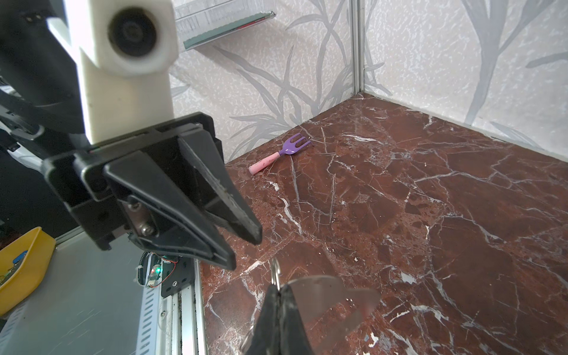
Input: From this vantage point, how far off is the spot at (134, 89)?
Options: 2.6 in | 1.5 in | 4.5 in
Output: 4.5 in
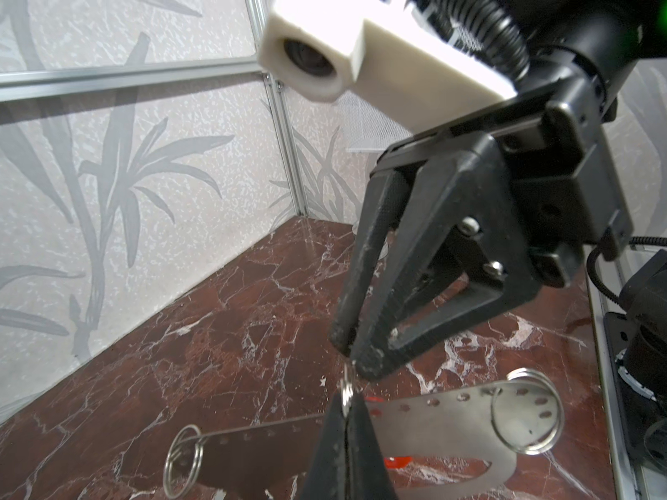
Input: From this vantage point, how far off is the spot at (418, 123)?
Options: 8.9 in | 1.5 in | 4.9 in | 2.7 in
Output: 4.9 in
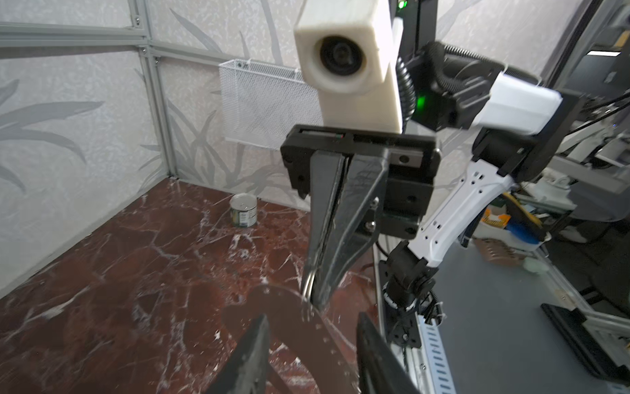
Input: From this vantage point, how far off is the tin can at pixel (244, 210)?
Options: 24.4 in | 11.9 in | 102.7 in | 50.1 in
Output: 24.4 in
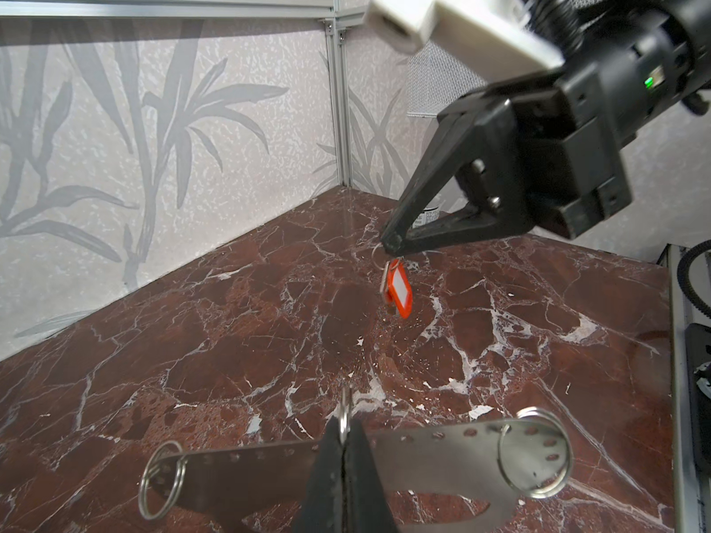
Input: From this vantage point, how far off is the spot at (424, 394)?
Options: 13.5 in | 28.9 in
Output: 13.5 in
